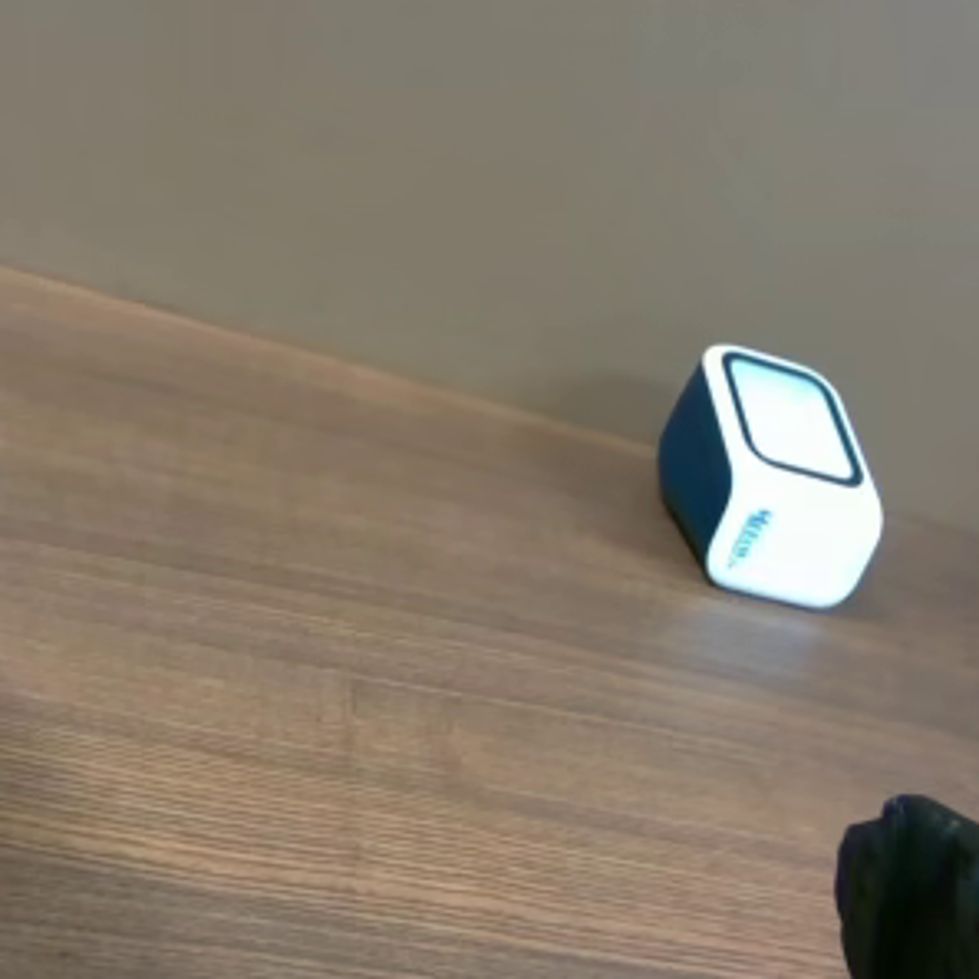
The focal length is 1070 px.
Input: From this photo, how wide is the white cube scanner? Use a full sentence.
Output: The white cube scanner measures 11.3 cm across.
